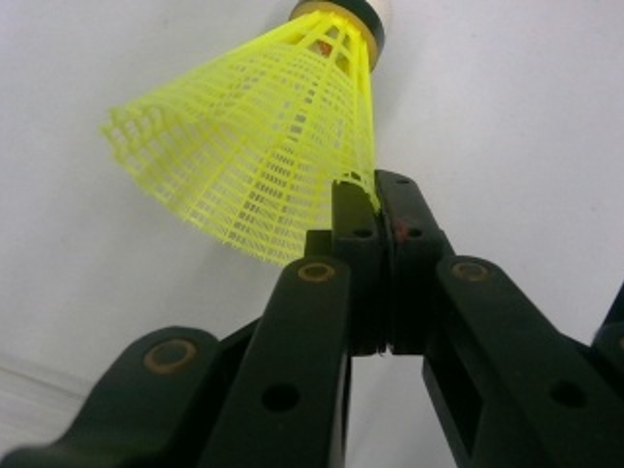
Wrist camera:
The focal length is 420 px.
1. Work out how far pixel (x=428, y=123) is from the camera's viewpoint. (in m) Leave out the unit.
0.152
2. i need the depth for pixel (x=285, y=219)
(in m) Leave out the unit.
0.109
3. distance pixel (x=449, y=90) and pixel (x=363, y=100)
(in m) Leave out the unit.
0.068
